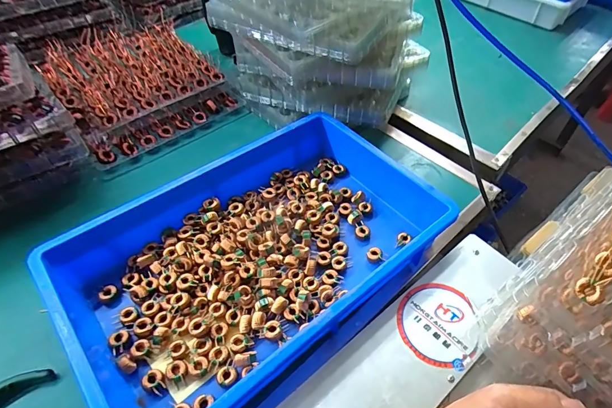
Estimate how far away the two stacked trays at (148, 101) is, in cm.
72.0
